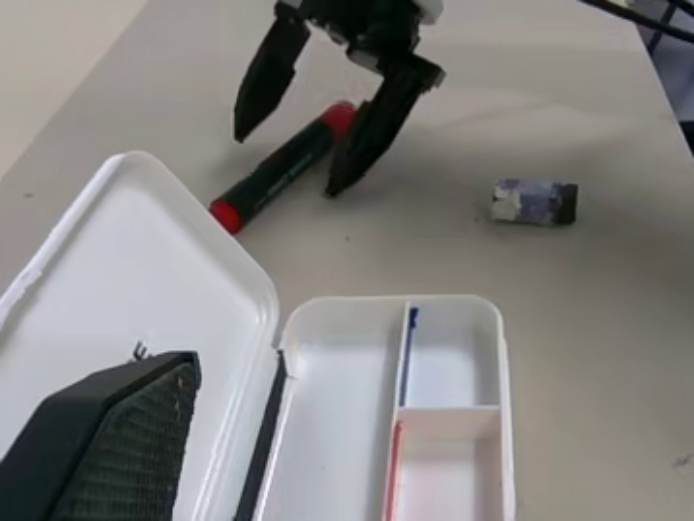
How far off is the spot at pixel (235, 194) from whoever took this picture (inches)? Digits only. 14.3
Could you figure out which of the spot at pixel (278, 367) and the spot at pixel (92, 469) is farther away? spot at pixel (278, 367)
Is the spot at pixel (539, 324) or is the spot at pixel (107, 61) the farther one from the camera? spot at pixel (107, 61)
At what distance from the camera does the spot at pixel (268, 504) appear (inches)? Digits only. 9.4
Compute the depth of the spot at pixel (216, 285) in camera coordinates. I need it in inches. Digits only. 10.4
